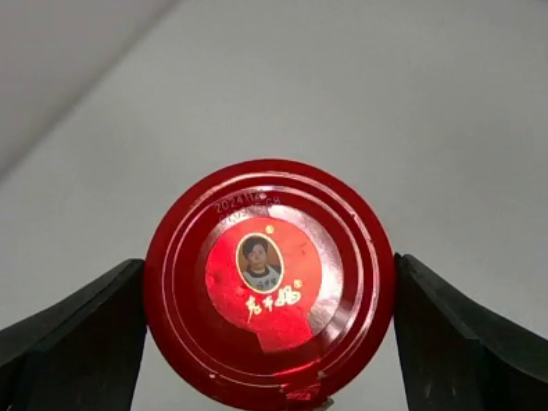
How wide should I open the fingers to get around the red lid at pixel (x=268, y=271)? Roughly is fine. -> Approx. 6 centimetres
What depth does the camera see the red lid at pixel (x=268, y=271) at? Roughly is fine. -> Approx. 13 centimetres
